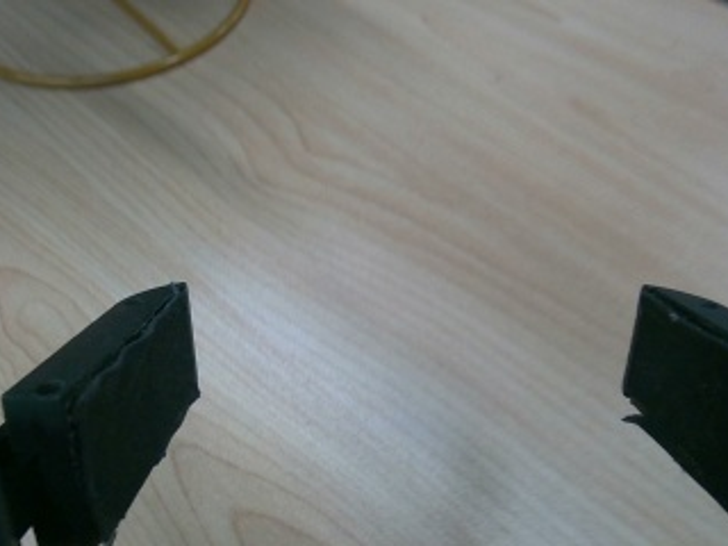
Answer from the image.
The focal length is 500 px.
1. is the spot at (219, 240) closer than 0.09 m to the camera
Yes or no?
no
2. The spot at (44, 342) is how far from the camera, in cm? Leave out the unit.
16.7
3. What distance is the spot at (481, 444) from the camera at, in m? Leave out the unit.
0.155
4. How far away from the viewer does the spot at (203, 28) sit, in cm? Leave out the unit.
25.3
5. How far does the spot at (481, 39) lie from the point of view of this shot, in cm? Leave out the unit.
25.7
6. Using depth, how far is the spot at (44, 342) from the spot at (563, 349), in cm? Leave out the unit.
17.8
